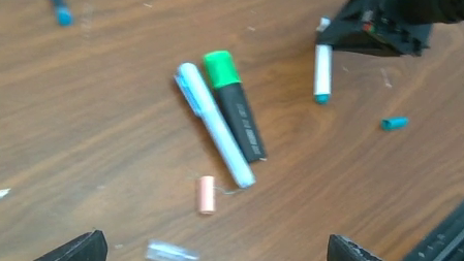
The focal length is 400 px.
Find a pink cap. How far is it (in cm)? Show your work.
Pixel: (206, 195)
Edge pixels: (205, 175), (205, 215)
Apparent span = 215 - 175 = 40 px
Actual span ≈ 3.3 cm
Distance = focal length * actual span / apparent span = 400 * 3.3 / 40 = 33.0 cm
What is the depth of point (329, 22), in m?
0.460
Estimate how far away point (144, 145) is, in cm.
33.0
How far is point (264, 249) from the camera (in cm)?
35.3
